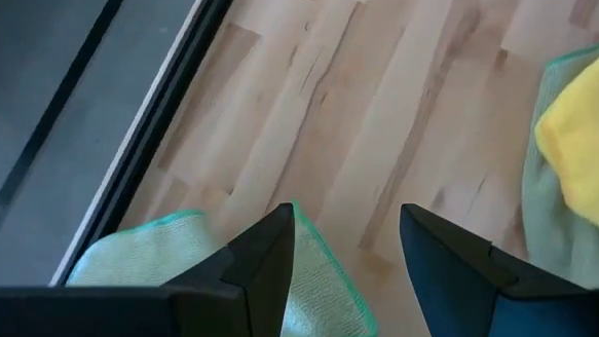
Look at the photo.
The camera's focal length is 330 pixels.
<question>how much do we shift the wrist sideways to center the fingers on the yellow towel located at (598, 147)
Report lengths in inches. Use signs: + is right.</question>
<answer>+7.0</answer>
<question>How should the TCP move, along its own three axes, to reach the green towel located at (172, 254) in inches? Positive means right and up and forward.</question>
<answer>(-4.6, -3.6, +4.2)</answer>
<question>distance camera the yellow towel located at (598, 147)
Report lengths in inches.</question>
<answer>8.8</answer>
